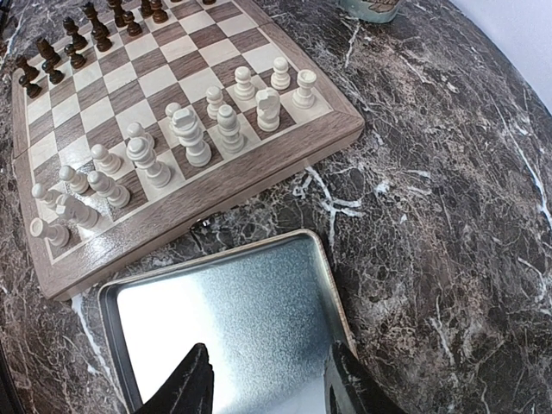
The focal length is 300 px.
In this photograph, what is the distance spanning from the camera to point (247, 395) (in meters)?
0.179

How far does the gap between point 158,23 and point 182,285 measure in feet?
0.850

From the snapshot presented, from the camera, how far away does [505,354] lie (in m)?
0.182

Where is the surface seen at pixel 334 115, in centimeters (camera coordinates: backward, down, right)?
(-22.0, -7.2, 5.2)

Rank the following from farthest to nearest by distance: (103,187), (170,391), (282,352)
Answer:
(282,352), (103,187), (170,391)

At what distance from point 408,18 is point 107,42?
0.363 metres

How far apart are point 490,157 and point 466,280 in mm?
133

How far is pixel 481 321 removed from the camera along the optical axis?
193mm

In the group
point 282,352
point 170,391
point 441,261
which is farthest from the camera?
point 441,261

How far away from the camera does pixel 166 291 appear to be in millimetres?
201

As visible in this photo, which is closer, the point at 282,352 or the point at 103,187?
the point at 103,187

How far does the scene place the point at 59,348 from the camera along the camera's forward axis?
7.23 inches

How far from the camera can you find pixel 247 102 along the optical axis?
0.730 ft

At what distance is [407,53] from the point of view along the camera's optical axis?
27.9 centimetres

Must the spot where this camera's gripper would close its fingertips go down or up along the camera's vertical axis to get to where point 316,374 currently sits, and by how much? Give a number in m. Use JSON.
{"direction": "down", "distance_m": 0.066}

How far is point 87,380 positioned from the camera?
177mm

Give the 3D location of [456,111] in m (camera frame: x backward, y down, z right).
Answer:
(-0.256, -0.101, 0.198)

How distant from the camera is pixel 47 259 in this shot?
182 millimetres

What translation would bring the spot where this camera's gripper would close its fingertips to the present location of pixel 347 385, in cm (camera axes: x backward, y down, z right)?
(2.3, -0.2, 2.2)

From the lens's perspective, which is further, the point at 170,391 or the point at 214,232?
the point at 214,232

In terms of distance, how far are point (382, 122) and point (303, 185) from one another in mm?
100

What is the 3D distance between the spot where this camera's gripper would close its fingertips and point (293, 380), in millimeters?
114

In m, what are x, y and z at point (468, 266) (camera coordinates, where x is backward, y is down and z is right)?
(-0.208, 0.049, 0.170)

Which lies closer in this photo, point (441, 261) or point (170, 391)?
point (170, 391)

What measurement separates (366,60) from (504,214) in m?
0.209

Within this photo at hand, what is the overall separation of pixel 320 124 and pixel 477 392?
263 millimetres

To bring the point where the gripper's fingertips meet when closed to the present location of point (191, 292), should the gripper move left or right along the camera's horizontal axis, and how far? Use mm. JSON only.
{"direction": "left", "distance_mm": 55}
